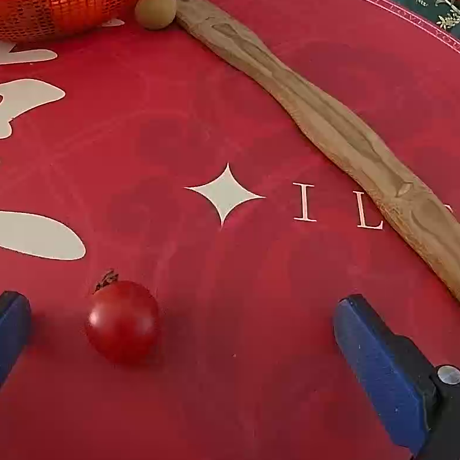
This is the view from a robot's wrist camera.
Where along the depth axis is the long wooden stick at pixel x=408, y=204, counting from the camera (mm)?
The depth is 126mm.
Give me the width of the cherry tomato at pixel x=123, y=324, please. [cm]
It measures about 2.0cm.
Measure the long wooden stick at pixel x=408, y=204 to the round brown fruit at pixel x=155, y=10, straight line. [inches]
Straight line: 6.7in.
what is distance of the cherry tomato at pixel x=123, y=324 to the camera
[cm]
Close to 9.2cm.
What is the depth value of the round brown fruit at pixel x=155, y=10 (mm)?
Looks like 197mm.
